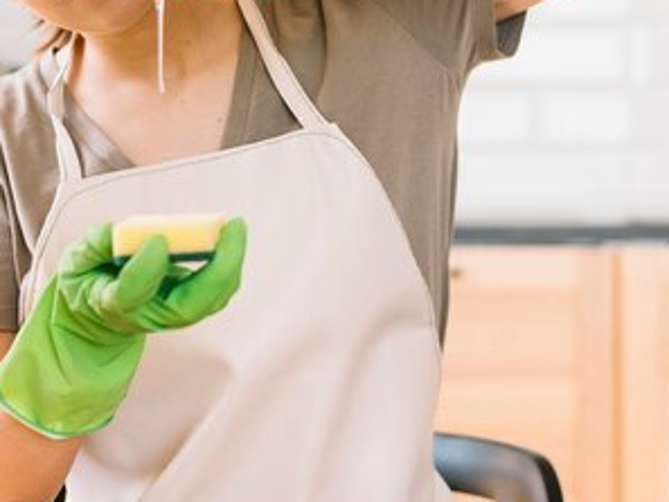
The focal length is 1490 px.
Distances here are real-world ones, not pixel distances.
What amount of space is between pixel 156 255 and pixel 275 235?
399 mm

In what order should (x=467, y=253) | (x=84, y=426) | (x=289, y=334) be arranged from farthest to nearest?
(x=467, y=253)
(x=289, y=334)
(x=84, y=426)

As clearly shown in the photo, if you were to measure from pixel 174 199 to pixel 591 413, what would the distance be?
53.0 inches

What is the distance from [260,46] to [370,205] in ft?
0.60

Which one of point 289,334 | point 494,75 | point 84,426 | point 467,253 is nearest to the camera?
point 84,426

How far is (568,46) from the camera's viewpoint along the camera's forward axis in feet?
9.50

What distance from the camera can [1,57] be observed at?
2.86 metres

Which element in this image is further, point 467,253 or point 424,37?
point 467,253

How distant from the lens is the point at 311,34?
52.7 inches

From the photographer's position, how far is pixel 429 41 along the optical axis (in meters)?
1.34

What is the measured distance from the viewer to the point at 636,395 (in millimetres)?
2413

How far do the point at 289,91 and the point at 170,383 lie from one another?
275 millimetres

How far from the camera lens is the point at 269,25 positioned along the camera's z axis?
4.40 feet

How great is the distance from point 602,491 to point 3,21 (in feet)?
4.67

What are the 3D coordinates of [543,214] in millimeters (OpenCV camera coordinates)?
(396, -68, 2810)

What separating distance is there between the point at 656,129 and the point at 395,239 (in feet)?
5.77

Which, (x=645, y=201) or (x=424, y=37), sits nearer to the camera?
(x=424, y=37)

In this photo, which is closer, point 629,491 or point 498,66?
point 629,491

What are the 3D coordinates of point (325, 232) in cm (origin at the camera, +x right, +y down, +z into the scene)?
(-1, -2, 124)

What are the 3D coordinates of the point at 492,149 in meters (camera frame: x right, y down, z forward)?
(0.31, -0.20, 2.90)

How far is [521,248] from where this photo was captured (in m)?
2.39

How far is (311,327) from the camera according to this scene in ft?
3.99

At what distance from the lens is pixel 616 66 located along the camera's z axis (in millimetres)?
2896
